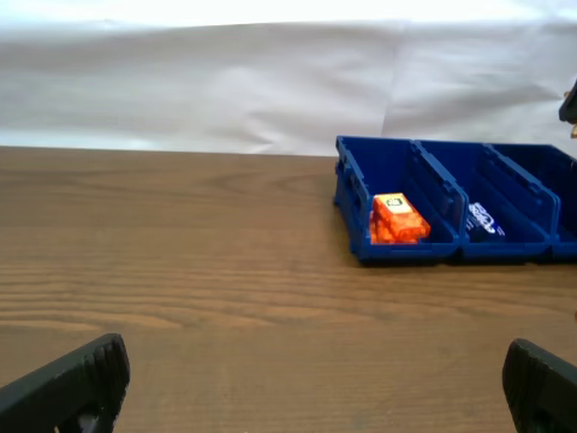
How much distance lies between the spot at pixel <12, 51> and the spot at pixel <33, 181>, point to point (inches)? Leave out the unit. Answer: 6.8
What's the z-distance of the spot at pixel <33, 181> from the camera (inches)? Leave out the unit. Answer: 19.9
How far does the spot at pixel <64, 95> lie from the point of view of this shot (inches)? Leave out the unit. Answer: 21.6
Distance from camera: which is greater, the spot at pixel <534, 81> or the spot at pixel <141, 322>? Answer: spot at pixel <534, 81>
